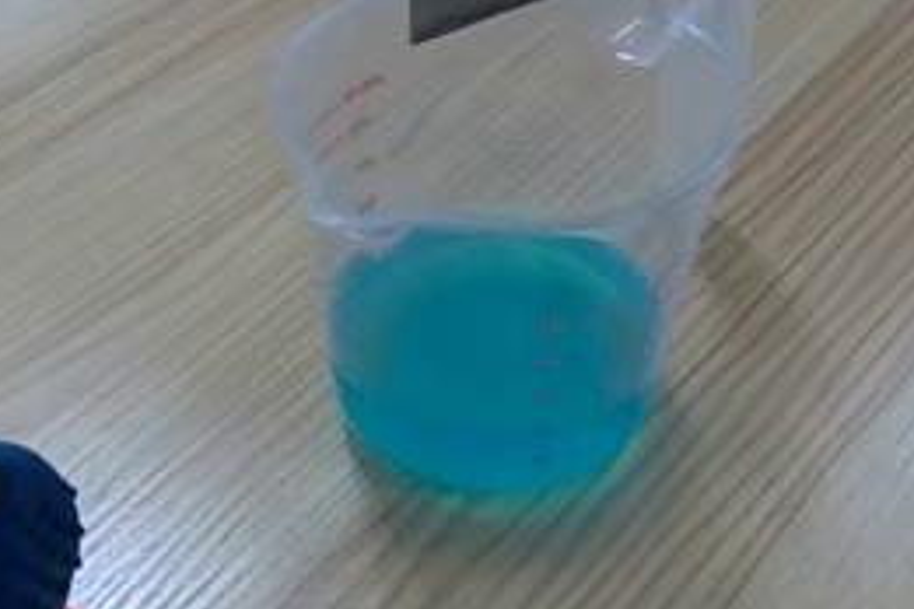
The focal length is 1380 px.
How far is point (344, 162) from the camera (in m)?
0.292
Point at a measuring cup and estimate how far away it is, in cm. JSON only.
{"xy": [513, 180], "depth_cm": 33.4}
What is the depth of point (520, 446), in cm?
29.1
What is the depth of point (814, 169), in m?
0.396
